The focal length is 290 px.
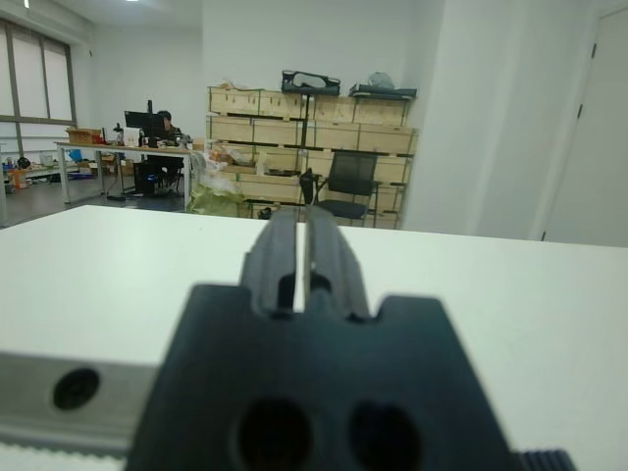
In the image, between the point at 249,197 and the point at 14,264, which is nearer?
the point at 14,264

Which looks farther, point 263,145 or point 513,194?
point 263,145

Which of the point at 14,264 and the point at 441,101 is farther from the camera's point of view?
the point at 441,101

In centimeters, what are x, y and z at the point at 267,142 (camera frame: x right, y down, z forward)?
(-26.8, -79.4, 242.7)

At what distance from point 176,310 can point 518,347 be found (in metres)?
0.336

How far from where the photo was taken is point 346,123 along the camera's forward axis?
233.6 cm

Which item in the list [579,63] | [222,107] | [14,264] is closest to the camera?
[14,264]

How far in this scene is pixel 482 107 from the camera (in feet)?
6.236

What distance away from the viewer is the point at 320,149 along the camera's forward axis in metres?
2.370

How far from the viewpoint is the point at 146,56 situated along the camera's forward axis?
3635mm

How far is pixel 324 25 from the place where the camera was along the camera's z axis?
2608 mm

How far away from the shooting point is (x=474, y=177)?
2.010 m

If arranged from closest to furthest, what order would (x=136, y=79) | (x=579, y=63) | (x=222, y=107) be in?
1. (x=579, y=63)
2. (x=222, y=107)
3. (x=136, y=79)

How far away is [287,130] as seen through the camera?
2.387 m

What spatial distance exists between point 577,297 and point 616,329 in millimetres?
72

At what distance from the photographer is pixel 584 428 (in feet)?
0.612

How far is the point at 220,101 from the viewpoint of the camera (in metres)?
2.415

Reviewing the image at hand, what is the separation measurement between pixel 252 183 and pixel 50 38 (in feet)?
13.147

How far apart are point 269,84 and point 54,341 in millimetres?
2986

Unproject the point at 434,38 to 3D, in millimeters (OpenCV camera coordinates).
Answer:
(914, -1348, 1945)

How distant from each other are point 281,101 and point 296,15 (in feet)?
3.102

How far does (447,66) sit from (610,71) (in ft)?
2.813

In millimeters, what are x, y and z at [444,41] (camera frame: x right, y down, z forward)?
(937, -1268, 1856)
